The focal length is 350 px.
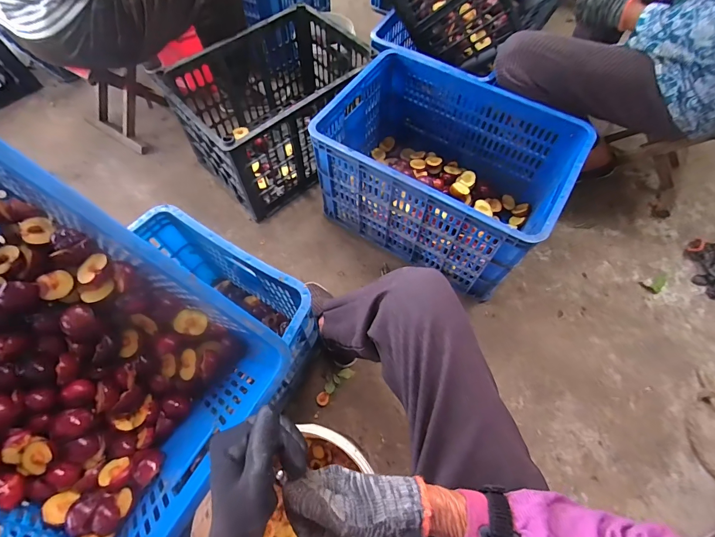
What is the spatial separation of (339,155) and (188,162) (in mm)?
590

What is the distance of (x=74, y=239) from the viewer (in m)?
0.501

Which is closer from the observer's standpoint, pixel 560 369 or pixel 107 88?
pixel 560 369

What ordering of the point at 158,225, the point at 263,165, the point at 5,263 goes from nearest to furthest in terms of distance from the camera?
the point at 5,263
the point at 158,225
the point at 263,165

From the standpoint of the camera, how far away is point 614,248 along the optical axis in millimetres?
970

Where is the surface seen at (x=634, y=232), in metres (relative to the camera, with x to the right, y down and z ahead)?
(0.777, -0.102, 0.972)

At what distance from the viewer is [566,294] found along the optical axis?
904mm

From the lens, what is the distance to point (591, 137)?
2.465 feet

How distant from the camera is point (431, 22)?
0.985 m

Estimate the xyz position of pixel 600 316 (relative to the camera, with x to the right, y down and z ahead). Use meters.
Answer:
(0.612, 0.121, 0.871)

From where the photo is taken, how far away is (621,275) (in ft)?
3.028

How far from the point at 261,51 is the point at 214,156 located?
0.375 m

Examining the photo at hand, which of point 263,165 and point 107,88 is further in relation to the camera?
point 107,88

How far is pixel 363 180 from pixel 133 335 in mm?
540

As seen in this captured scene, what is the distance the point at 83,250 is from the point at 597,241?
3.847 feet

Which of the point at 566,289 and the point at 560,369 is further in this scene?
the point at 566,289

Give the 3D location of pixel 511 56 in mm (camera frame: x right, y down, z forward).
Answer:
(355, -490, 802)

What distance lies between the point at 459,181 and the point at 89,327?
0.893 m

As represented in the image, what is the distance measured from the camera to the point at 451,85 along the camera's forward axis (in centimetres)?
88.1

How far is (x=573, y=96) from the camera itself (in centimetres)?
77.0

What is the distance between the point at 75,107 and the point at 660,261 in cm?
187.7

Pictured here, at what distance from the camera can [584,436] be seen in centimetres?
75.1

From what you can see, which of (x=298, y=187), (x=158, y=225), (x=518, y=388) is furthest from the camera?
(x=298, y=187)
